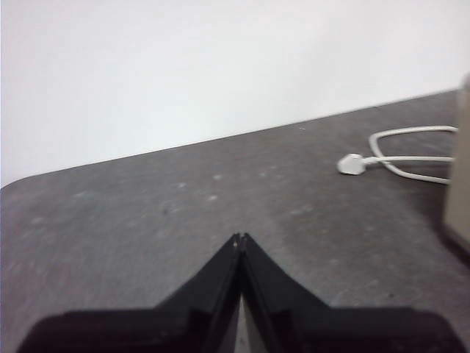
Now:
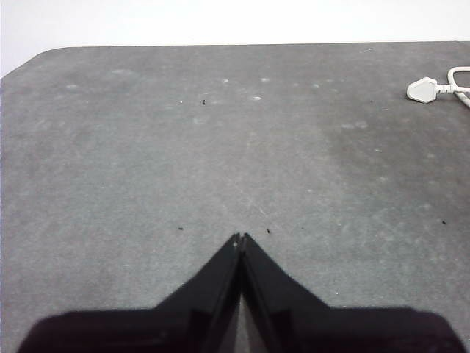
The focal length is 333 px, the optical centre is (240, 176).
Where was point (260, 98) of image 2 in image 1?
[216, 198]
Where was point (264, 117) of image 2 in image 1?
[222, 217]
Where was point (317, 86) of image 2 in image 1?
[264, 175]
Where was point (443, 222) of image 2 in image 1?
[391, 295]
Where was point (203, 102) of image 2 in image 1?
[164, 212]
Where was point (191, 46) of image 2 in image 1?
[146, 154]
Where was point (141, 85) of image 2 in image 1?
[103, 206]
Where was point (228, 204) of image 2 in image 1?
hidden
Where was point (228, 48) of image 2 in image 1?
[179, 149]
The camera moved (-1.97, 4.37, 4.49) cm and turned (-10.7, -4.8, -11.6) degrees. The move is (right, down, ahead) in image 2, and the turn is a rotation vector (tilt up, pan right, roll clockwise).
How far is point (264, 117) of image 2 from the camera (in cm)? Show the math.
Same point in image 1: (222, 217)
Lens distortion: small
Without the rotation = (222, 217) rotated by (10.7, 4.8, 11.6) degrees = (248, 153)
Disparity in y = 153 − 117 = 36 px
Pixels from centre = 153 − 176 = -23 px
Depth = (focal length × move down − pixels from centre × move ahead) ÷ disparity = (333 × 4.37 − (-23) × 4.49) ÷ 36 = (1455.21 − (-103.27)) ÷ 36 = 1558.48 ÷ 36 = 43.3 cm
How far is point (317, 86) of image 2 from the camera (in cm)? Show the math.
Same point in image 1: (264, 175)
Lens distortion: small
Without the rotation = (264, 175) rotated by (10.7, 4.8, 11.6) degrees = (299, 120)
Disparity in y = 120 − 86 = 34 px
Pixels from centre = 120 − 176 = -56 px
Depth = (focal length × move down − pixels from centre × move ahead) ÷ disparity = (333 × 4.37 − (-56) × 4.49) ÷ 34 = (1455.21 − (-251.44)) ÷ 34 = 1706.65 ÷ 34 = 50.2 cm
